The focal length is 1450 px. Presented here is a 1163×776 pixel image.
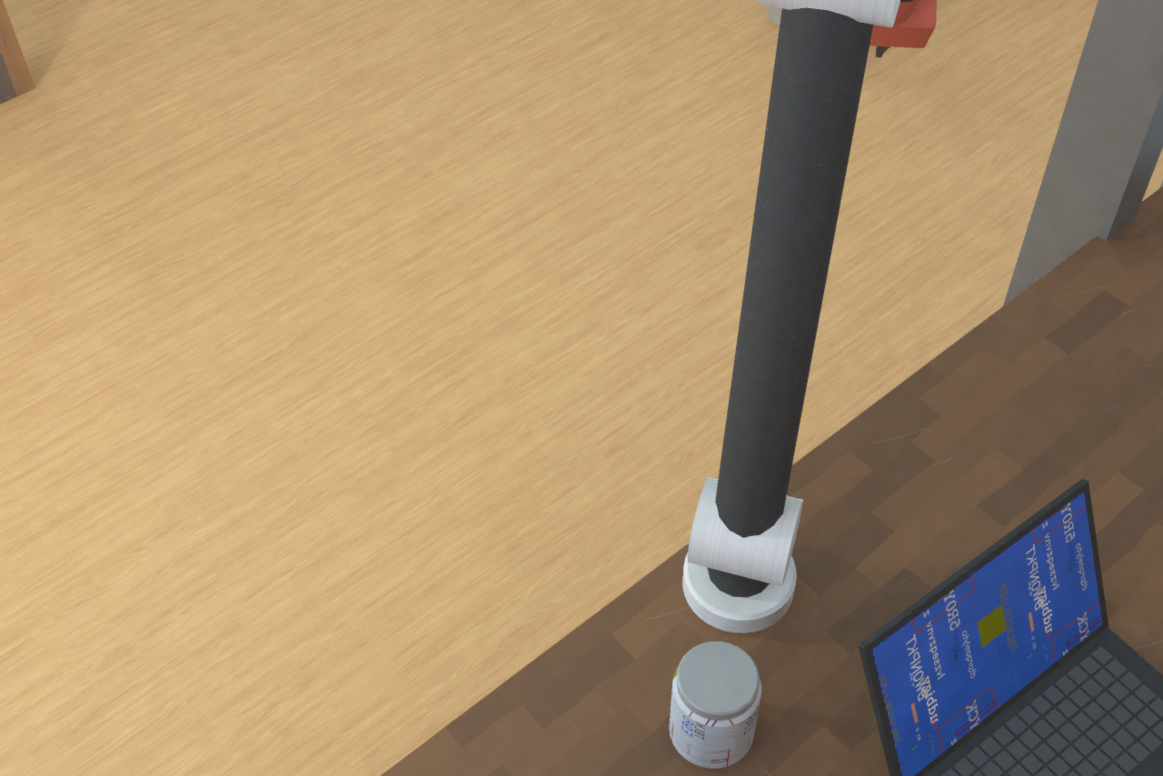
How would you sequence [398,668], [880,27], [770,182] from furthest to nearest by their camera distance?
1. [398,668]
2. [880,27]
3. [770,182]

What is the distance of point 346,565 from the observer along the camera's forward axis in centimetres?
248.8

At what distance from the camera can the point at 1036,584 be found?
1.467 metres

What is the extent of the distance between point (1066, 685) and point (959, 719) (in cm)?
13.8

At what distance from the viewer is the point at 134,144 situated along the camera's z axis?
319.9cm

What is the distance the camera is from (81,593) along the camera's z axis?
2.457 metres

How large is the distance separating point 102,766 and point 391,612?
507 mm

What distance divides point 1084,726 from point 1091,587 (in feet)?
0.472

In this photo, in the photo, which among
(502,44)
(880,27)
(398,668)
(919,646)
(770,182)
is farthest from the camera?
(502,44)

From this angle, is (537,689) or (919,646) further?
(537,689)

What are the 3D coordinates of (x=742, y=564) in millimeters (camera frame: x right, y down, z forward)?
(166, 182, 1491)

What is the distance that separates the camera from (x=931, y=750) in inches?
56.93

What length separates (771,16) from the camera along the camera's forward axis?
344.8 cm

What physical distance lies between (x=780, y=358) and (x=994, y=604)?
357mm

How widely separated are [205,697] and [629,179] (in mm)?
1414

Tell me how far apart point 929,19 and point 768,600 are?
635 millimetres

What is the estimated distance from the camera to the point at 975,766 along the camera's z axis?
57.34 inches

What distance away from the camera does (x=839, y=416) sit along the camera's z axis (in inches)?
105.77

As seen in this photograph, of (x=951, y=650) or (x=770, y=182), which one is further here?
(x=951, y=650)

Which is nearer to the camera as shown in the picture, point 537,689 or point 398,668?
point 537,689

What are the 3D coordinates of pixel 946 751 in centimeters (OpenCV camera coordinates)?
(36.8, 36.6, 146.0)

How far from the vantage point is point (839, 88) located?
1.121m

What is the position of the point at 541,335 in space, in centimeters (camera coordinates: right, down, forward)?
(-7.7, -10.2, 282.3)
